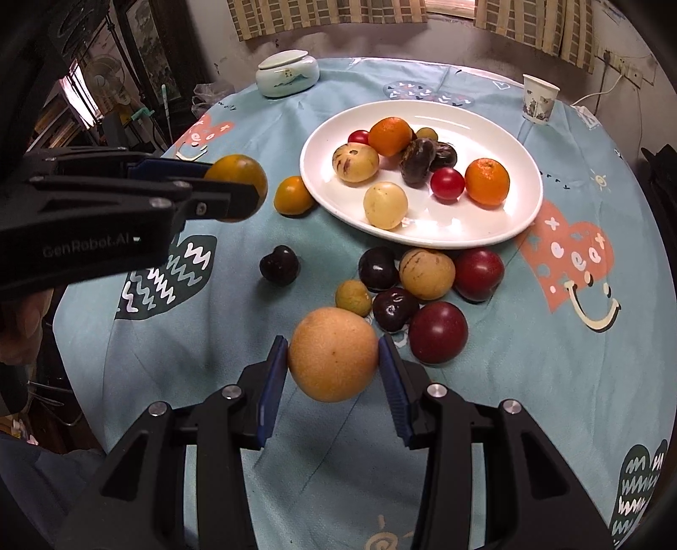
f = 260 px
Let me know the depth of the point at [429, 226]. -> About 21.0 cm.
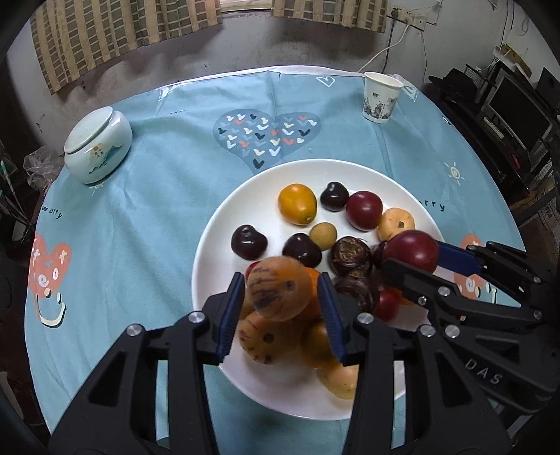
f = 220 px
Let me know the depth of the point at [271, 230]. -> About 21.7 cm.
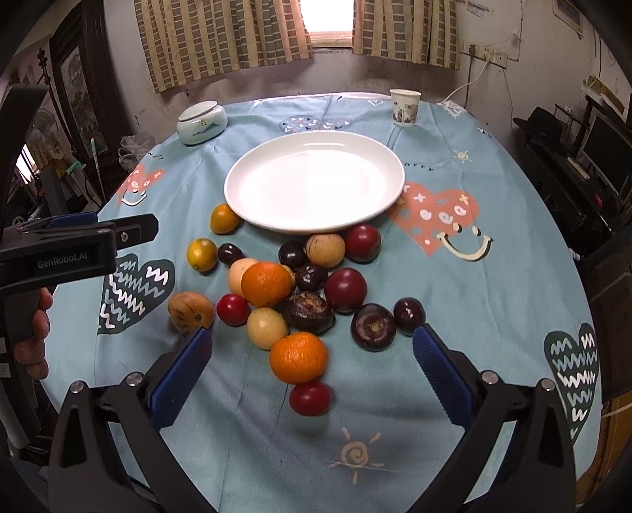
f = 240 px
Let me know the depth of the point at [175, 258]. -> About 28.9 cm.
